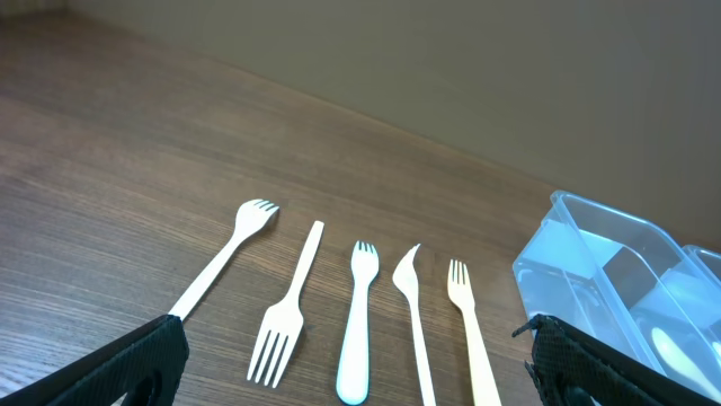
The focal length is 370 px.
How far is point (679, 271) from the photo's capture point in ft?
1.158

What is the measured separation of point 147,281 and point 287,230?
0.124 metres

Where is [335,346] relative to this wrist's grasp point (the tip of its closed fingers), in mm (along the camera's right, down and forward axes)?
(-18, 71, 173)

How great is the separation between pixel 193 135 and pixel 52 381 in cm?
39.9

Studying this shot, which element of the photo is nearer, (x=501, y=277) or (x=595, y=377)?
(x=595, y=377)

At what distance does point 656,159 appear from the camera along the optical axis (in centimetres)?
58.5

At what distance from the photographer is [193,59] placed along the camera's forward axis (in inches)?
22.75

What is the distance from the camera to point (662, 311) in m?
0.365

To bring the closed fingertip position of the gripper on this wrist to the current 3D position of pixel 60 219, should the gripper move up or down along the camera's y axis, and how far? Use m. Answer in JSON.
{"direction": "up", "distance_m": 0.022}

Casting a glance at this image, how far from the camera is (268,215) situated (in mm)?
335

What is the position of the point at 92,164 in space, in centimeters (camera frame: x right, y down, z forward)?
(-24.8, -3.7, 33.4)

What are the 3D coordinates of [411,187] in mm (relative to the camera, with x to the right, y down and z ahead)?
(66, -21, 480)

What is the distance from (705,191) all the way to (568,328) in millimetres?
741

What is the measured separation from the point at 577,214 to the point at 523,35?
0.952 feet

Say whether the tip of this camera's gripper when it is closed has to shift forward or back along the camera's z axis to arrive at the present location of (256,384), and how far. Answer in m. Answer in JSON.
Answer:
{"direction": "forward", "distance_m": 0.136}

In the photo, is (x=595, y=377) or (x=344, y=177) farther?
(x=344, y=177)

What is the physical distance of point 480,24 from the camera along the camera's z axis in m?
0.517

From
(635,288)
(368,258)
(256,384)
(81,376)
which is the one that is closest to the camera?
(81,376)

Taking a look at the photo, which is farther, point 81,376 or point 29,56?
point 29,56

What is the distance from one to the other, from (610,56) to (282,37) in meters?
0.484

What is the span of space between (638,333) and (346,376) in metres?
0.188

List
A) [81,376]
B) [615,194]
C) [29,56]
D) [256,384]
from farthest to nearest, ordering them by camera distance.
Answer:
[615,194] → [29,56] → [256,384] → [81,376]

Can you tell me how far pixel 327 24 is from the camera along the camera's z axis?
0.549 metres

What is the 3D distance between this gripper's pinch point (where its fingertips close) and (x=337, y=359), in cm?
18.4

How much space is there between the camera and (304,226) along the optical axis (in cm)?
36.0

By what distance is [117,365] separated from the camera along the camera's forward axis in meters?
0.070

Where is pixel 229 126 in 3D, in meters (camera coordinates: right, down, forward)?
(-0.166, -0.096, 0.457)
